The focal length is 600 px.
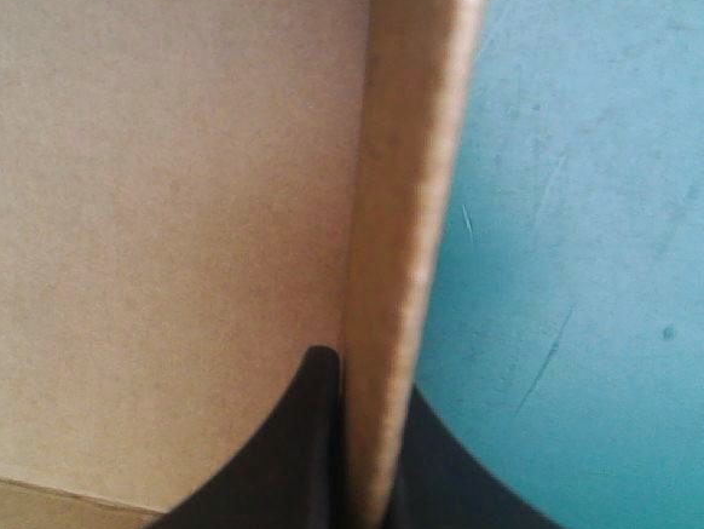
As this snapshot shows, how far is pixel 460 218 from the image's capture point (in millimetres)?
205

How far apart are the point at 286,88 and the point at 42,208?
3.09 inches

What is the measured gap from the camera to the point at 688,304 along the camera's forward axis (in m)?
0.201

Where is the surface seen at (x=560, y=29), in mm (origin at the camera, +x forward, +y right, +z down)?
(190, 67, -75)

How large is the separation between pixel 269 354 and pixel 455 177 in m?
0.085

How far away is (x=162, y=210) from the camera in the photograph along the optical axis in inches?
6.70

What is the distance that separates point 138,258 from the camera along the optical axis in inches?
6.86

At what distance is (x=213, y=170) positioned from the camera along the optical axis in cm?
16.7

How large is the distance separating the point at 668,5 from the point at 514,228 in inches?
3.25

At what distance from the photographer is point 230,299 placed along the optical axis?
176 millimetres

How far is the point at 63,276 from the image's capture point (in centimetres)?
17.7

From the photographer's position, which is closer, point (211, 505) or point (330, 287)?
point (211, 505)

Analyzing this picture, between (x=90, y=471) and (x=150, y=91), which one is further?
(x=90, y=471)

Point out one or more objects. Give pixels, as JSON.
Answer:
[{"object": "wall", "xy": [400, 214]}]

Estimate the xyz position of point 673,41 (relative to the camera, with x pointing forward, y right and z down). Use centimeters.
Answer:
(18.6, 10.0, -7.0)

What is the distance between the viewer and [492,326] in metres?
0.210

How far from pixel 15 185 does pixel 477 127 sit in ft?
0.468

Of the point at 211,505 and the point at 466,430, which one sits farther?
the point at 466,430
